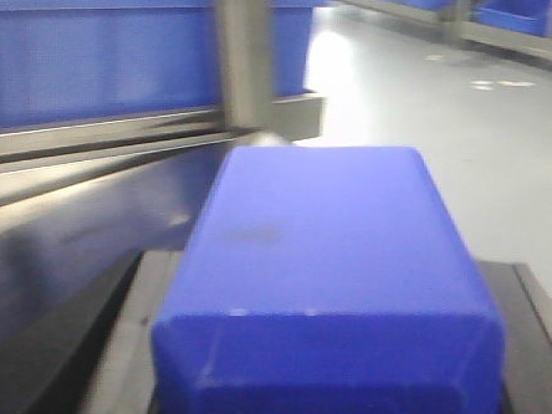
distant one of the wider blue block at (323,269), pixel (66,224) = pixel (66,224)
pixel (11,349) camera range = 8.4 centimetres
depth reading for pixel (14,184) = 69.2 centimetres
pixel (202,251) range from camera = 8.8 centimetres
